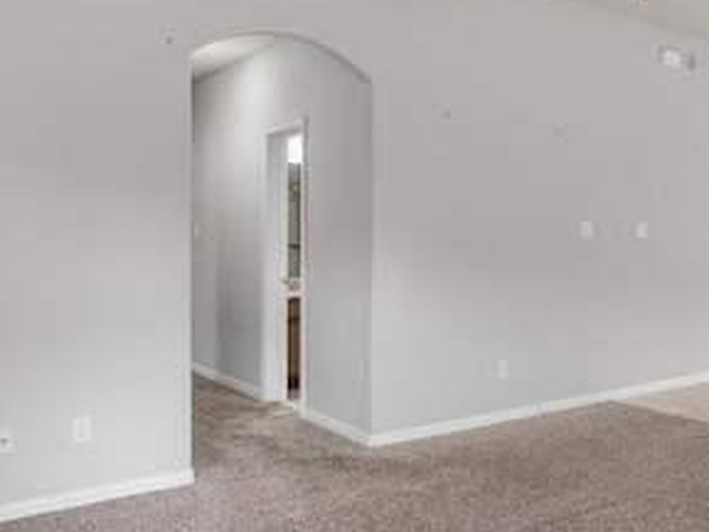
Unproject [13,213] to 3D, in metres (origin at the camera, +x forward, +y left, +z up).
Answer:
(3.77, 1.47, 0.23)

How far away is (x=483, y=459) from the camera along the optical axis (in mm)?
4253

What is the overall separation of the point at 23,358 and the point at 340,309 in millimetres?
1861

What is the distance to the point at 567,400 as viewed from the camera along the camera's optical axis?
5404 mm

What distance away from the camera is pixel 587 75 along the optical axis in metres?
5.54

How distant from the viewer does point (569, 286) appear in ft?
17.8

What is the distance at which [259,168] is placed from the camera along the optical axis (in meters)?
6.26

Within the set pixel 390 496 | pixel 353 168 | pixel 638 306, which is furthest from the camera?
pixel 638 306

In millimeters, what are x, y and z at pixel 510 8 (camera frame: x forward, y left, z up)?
(5152, -1094, 1786)

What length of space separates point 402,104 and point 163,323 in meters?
1.90

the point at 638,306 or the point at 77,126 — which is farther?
the point at 638,306

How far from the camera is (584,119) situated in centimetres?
552

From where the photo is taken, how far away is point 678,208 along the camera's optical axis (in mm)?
6081

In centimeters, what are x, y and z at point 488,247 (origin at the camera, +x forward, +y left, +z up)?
(506, -92, 13)

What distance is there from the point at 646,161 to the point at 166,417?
408 cm

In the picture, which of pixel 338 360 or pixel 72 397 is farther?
pixel 338 360

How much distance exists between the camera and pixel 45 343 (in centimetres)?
383

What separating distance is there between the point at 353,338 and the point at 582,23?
2920 millimetres

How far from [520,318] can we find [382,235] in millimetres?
1238

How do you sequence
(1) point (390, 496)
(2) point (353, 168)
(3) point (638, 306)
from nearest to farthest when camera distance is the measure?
(1) point (390, 496) → (2) point (353, 168) → (3) point (638, 306)

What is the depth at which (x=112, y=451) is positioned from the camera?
3.97 m

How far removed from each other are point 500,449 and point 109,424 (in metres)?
2.10
